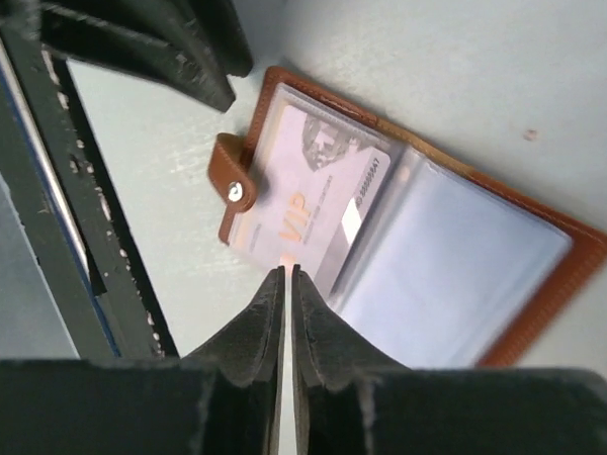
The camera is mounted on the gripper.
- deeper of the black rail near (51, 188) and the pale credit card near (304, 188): black rail
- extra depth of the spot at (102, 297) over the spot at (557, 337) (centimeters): 16.0
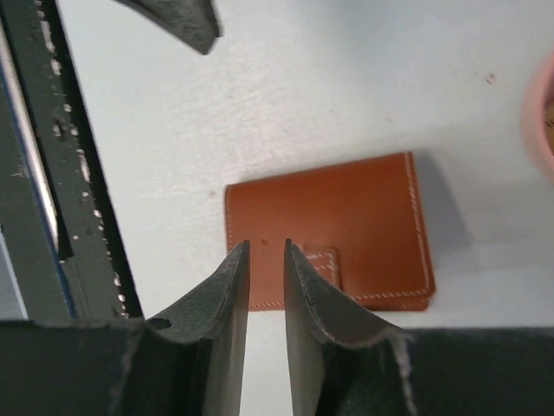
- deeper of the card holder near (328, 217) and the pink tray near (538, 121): card holder
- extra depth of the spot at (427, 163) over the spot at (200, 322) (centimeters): 11.2
